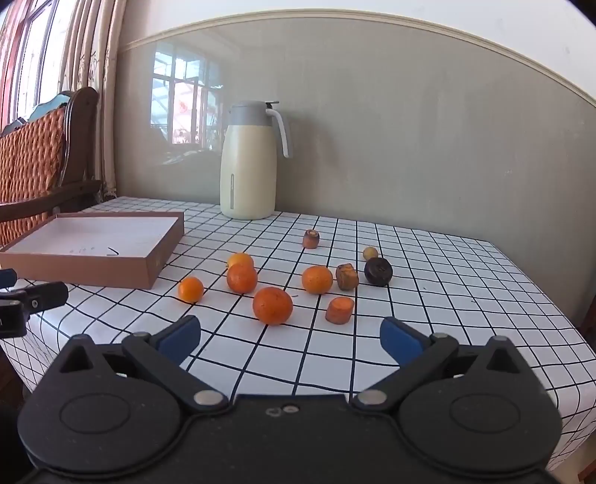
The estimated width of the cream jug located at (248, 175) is 12.7 cm.
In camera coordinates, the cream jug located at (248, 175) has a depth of 58.4 cm.
